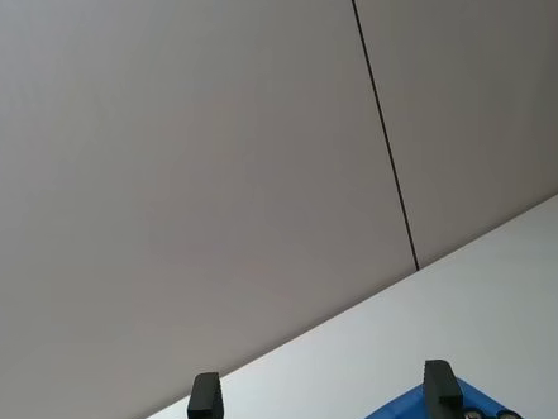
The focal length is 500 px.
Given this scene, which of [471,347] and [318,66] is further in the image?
[318,66]

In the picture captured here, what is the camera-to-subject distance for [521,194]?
2.328ft

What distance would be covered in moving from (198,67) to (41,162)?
0.171 meters

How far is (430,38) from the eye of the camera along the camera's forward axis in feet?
1.982

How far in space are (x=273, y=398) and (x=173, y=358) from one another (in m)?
0.116

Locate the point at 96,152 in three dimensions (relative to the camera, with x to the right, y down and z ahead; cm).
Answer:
(-16.9, -5.3, 46.9)

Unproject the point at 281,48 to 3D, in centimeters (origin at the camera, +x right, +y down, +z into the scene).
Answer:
(0.3, -17.0, 53.0)

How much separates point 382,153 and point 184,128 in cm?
24.1

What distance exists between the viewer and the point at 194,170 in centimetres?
50.9

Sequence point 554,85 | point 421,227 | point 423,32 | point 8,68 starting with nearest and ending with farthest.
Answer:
point 8,68 < point 423,32 < point 421,227 < point 554,85

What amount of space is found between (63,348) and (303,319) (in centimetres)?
25.7

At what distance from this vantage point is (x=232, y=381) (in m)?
0.530

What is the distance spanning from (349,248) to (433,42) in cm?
27.3

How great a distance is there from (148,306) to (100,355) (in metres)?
0.064

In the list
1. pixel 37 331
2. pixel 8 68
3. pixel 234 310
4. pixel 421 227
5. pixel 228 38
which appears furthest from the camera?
pixel 421 227

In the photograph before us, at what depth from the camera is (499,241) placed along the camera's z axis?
2.130ft

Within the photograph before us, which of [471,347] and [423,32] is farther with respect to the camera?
[423,32]

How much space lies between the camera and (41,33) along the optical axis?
1.439 feet

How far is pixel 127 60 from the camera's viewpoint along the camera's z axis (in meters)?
0.470

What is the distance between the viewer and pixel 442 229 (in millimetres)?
655

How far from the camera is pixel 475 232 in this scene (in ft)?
2.236

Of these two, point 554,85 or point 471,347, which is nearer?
point 471,347

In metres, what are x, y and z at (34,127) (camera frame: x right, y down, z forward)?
(-0.215, -0.072, 0.445)
